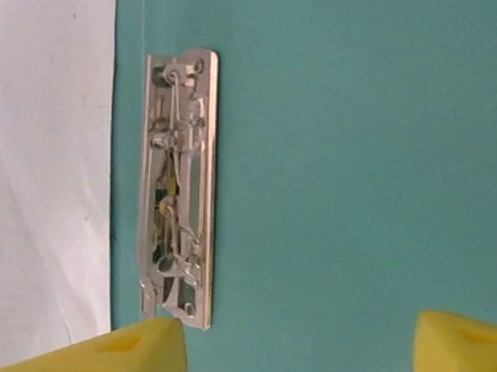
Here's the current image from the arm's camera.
Please say if the clip is on the left or right of the tool. left
Forward gap along the gripper's axis between gripper tips and the clip? No need to be exact. 9 cm
